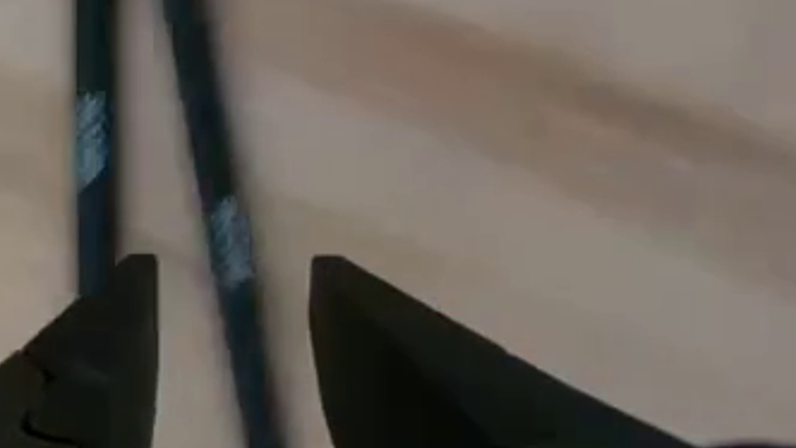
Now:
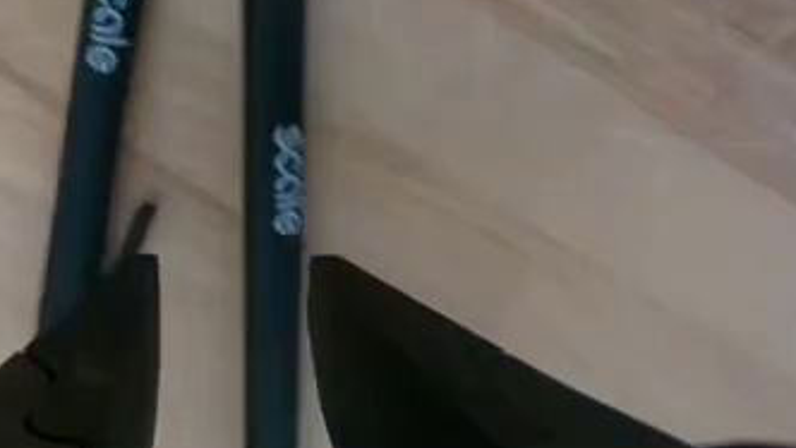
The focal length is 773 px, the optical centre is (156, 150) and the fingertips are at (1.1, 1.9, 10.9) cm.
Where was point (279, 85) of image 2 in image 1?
[213, 158]
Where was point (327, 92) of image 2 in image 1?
[257, 166]
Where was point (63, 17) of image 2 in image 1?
[68, 146]
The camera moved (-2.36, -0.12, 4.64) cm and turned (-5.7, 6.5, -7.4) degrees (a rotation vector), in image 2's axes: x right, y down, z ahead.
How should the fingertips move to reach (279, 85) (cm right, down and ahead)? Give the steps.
Match in image 1: (213, 158)
Lens distortion: small
Corrected for the turn = (213, 158) rotated by (5.7, -6.5, 7.4) degrees = (129, 83)
Shift in x = 129 - 279 = -150 px
Pixels from centre = 129 - 156 = -27 px
Depth = (focal length * move right - pixels from centre * move ahead) / shift = (773 * (-2.36) - (-27) * 4.64) / (-150) = (-1824.28 - (-125.28)) / (-150) = -1699 / (-150) = 11.3 cm
Right of the camera = (x - centre x) * depth / focal length = (279 - 156) * 11.3 / 773 = 1.8 cm
Down from the camera = (y - centre y) * depth / focal length = (85 - 150) * 11.3 / 773 = -1.0 cm
Offset = (right, down, depth) - fingertips = (1.8, -1.0, 11.3) - (1.1, 1.9, 10.9) = (0.7, -2.9, 0.4) cm
Between the fingers? no
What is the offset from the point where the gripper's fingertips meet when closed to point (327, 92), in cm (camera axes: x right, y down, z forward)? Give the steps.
Match in image 1: (257, 166)
Lens distortion: small
Corrected for the turn = (257, 166) rotated by (5.7, -6.5, 7.4) degrees = (171, 96)
Shift in x = 171 - 327 = -156 px
Pixels from centre = 171 - 156 = 15 px
Depth = (focal length * move right - pixels from centre * move ahead) / shift = (773 * (-2.36) - 15 * 4.64) / (-156) = (-1824.28 - 69.6) / (-156) = -1893.88 / (-156) = 12.1 cm
Right of the camera = (x - centre x) * depth / focal length = (327 - 156) * 12.1 / 773 = 2.7 cm
Down from the camera = (y - centre y) * depth / focal length = (92 - 150) * 12.1 / 773 = -0.9 cm
Offset = (right, down, depth) - fingertips = (2.7, -0.9, 12.1) - (1.1, 1.9, 10.9) = (1.6, -2.8, 1.2) cm
Between the fingers? no
